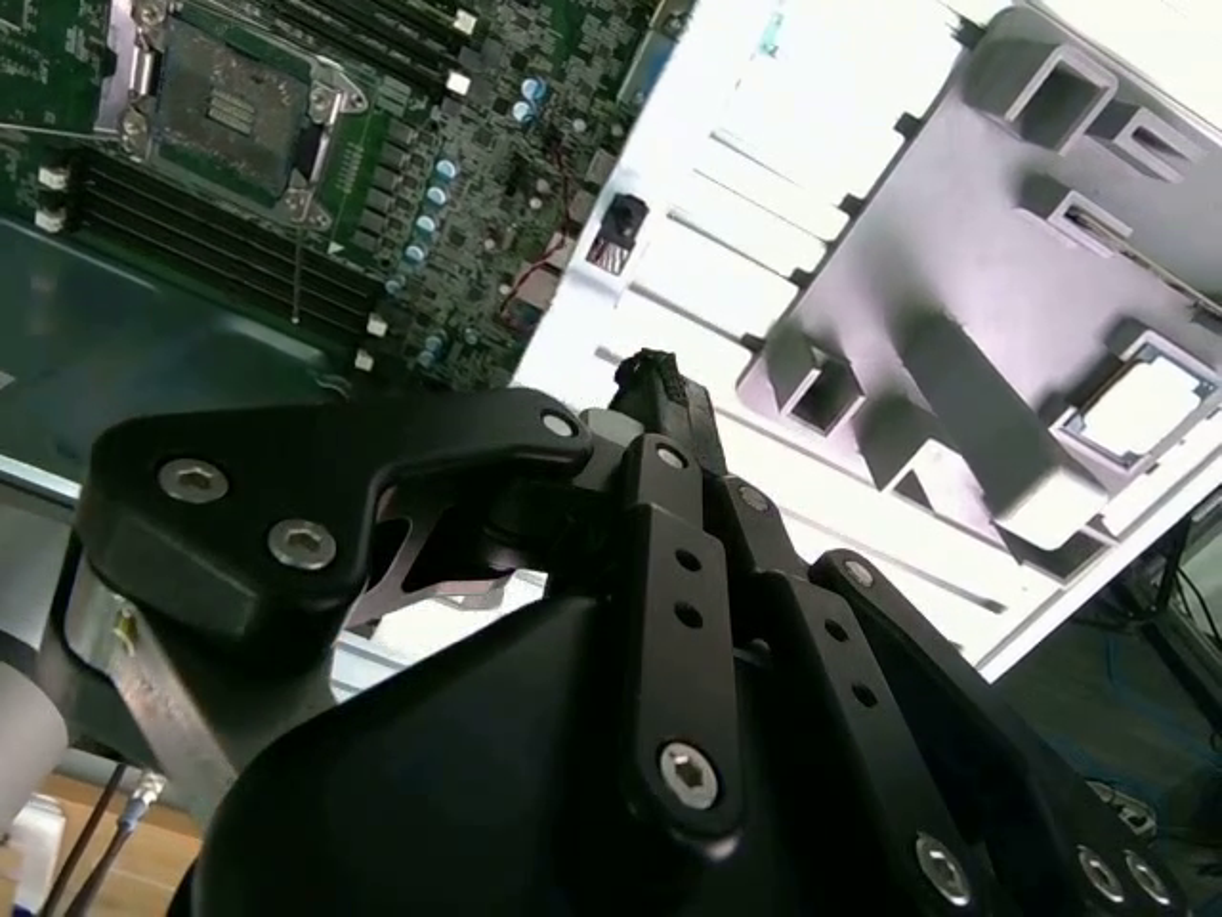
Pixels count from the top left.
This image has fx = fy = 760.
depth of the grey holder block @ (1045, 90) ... 29.7 cm
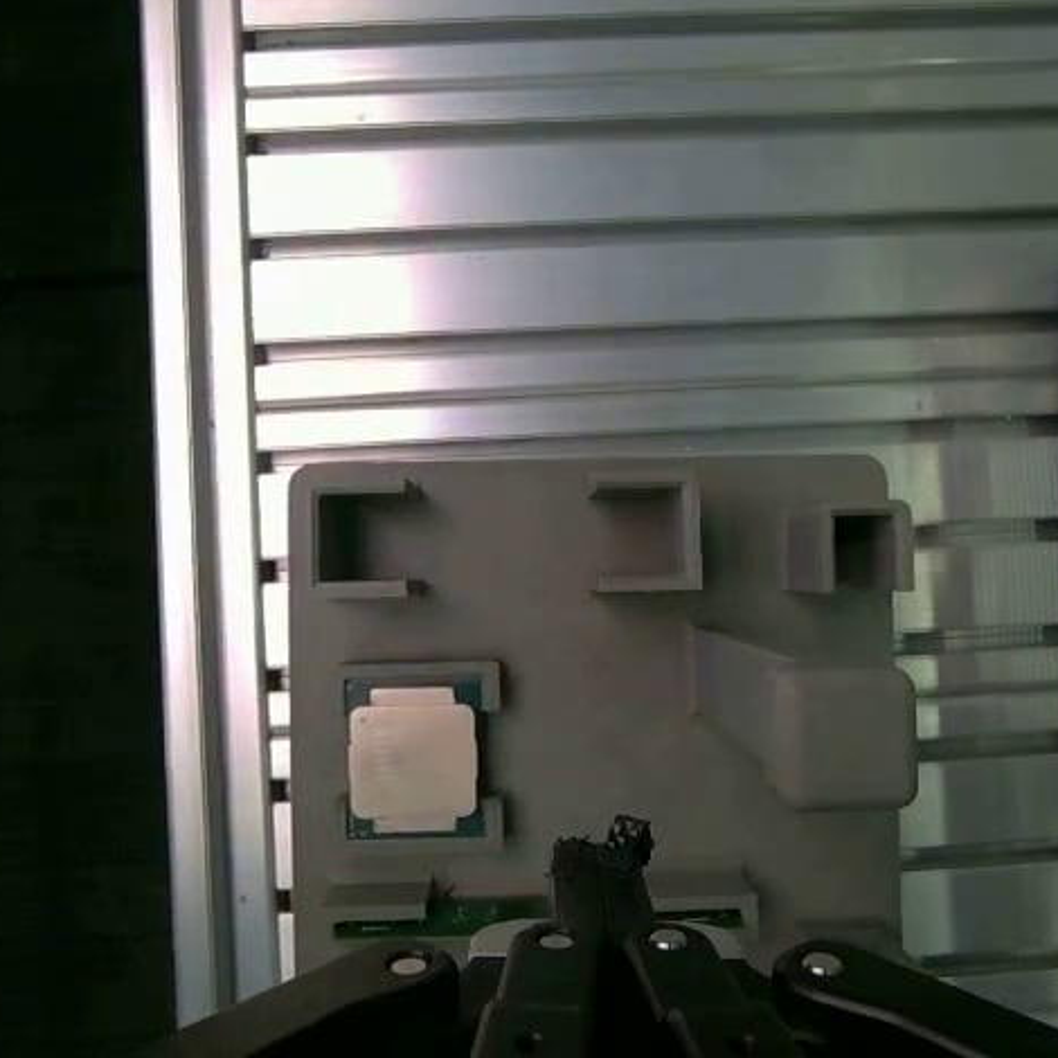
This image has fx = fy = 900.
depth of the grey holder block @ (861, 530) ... 30.7 cm
